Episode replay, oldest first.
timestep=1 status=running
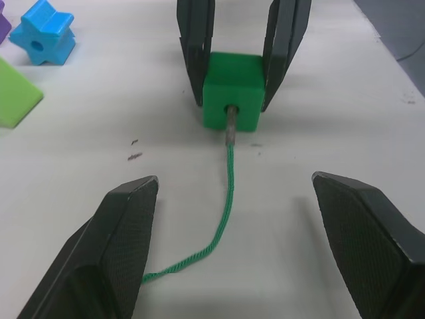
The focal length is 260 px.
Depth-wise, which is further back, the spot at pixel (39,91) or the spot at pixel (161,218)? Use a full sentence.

Between the spot at pixel (39,91) and the spot at pixel (161,218), the one lying at greater depth is the spot at pixel (39,91).

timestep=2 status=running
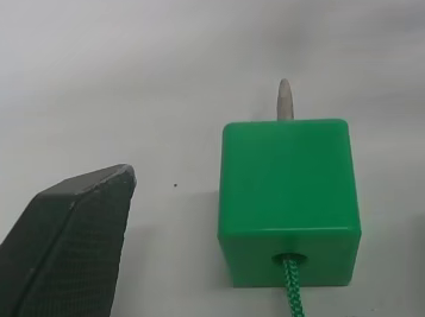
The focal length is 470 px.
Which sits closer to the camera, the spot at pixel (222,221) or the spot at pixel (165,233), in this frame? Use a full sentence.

For the spot at pixel (222,221) versus the spot at pixel (165,233), closer to the camera is the spot at pixel (222,221).

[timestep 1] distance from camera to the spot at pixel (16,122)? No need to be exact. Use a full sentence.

The camera is separated from the spot at pixel (16,122) by 15 centimeters.

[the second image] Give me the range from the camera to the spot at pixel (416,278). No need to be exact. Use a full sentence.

The distance from the camera to the spot at pixel (416,278) is 11 centimeters.

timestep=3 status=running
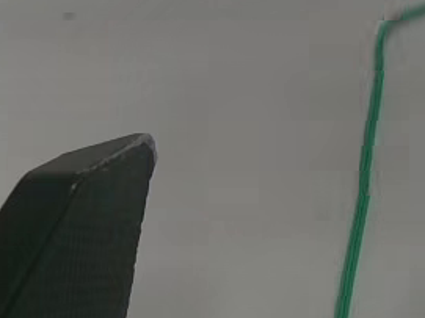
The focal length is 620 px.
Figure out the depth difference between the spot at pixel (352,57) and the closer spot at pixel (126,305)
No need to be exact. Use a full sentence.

The additional distance from the camera to the spot at pixel (352,57), beyond the spot at pixel (126,305), is 8 centimeters.

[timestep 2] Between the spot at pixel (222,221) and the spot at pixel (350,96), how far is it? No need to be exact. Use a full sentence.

The real-world distance between the spot at pixel (350,96) and the spot at pixel (222,221) is approximately 7 centimeters.

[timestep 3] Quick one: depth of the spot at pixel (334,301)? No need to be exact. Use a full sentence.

Seen from the camera, the spot at pixel (334,301) lies at a depth of 14 centimeters.

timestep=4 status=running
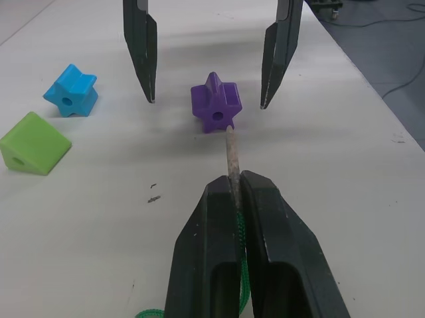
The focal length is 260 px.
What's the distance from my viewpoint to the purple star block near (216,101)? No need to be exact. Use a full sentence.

The distance from the camera to the purple star block near (216,101) is 16 centimeters.

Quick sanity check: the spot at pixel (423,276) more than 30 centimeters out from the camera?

Nope.

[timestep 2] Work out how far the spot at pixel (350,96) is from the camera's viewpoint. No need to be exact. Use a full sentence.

The spot at pixel (350,96) lies at roughly 14 centimeters from the camera.

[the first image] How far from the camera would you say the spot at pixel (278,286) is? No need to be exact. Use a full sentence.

Seen from the camera, the spot at pixel (278,286) lies at a depth of 9 centimeters.

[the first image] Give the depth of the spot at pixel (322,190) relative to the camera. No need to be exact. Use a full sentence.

The photo places the spot at pixel (322,190) at a depth of 10 centimeters.

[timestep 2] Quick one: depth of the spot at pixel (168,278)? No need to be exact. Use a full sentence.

In camera coordinates, the spot at pixel (168,278) has a depth of 12 centimeters.

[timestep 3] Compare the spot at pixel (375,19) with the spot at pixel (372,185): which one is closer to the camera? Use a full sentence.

The spot at pixel (375,19) and the spot at pixel (372,185) differ in depth, and the closer of them is the spot at pixel (372,185).

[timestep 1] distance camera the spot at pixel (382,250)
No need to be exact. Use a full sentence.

The camera sees the spot at pixel (382,250) at a depth of 6 centimeters.

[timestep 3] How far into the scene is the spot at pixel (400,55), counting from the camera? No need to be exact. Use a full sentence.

The spot at pixel (400,55) is at a depth of 17 centimeters.

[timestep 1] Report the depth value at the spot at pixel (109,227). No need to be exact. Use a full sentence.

The distance from the camera to the spot at pixel (109,227) is 7 centimeters.

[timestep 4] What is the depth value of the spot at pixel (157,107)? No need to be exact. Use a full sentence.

In camera coordinates, the spot at pixel (157,107) has a depth of 21 centimeters.

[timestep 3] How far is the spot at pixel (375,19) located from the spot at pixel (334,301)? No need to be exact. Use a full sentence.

The 3D distance between the spot at pixel (375,19) and the spot at pixel (334,301) comes to 9 centimeters.

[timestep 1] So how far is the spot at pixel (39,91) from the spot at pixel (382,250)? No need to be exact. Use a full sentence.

Between the spot at pixel (39,91) and the spot at pixel (382,250), the distance is 19 centimeters.

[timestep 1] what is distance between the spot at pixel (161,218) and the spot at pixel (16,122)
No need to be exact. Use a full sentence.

A string stretched from the spot at pixel (161,218) to the spot at pixel (16,122) would measure 11 centimeters.

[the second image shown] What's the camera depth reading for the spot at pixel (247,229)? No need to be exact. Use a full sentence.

Measured from the camera, the spot at pixel (247,229) is 9 centimeters away.

